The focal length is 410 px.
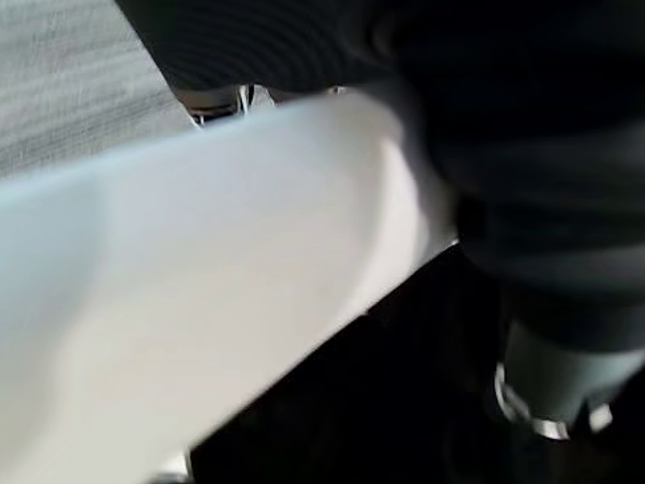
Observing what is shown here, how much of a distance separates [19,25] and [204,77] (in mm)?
721

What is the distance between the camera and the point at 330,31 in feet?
0.212

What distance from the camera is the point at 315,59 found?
0.069 metres

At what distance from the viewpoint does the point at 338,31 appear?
0.207ft

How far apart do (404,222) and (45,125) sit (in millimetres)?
655

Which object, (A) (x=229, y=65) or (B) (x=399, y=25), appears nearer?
(B) (x=399, y=25)

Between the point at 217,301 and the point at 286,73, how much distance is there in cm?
4.0

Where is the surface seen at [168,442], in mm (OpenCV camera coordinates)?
(-23, 30, 62)

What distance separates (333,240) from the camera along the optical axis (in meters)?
0.071

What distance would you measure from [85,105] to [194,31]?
65.2 cm

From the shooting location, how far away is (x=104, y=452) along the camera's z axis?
0.194 ft

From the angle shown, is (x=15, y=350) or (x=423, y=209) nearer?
(x=15, y=350)

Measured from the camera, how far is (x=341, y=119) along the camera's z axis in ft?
0.215

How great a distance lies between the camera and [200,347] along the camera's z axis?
6.4 cm

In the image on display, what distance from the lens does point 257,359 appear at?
6.8 centimetres

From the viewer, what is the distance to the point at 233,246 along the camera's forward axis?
66 millimetres

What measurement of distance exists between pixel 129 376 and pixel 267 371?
0.020m

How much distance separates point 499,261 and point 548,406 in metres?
0.035

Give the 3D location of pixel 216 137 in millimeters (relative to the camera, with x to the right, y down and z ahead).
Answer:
(-15, -15, 64)

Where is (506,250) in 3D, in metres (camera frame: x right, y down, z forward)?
(0.029, 0.001, 0.063)

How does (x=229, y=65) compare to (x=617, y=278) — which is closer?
(x=617, y=278)
